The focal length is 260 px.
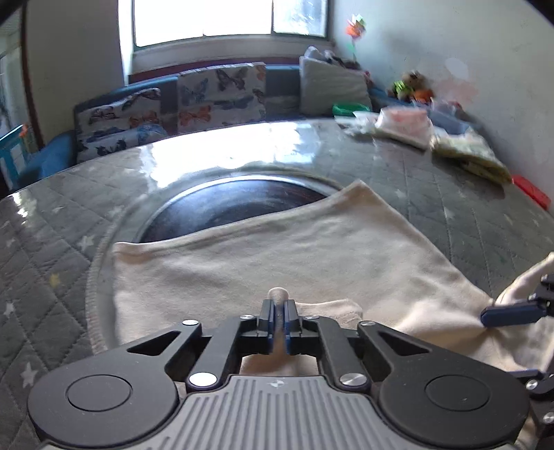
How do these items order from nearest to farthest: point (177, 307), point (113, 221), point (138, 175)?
point (177, 307)
point (113, 221)
point (138, 175)

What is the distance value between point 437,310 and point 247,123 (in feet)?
5.520

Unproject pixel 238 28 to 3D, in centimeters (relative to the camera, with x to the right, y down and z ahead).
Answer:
(-40.4, -215.1, 188.3)

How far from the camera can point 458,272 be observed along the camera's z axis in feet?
0.650

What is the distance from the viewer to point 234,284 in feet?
0.659

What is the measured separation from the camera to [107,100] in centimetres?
124.8

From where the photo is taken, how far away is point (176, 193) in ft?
1.001

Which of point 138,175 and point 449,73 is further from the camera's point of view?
point 449,73

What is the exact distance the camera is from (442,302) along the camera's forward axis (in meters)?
0.179

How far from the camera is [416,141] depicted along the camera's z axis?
0.449m

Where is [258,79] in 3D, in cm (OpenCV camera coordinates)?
(-14.3, -113.6, 151.6)

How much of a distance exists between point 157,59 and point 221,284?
2492 millimetres

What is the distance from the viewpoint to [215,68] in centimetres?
138.5

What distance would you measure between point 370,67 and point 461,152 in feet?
7.030

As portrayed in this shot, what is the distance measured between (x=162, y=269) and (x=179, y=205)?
0.105 m

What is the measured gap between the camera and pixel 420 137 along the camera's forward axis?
44.2cm

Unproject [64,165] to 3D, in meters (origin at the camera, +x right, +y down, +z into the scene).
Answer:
(-1.222, -0.448, 1.035)

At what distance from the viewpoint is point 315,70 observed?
1607mm

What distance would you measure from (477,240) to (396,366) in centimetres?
28.4

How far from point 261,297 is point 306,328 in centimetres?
8.5

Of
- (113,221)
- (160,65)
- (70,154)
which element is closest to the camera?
(113,221)

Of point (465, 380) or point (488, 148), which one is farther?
point (488, 148)

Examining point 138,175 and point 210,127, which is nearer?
point 138,175
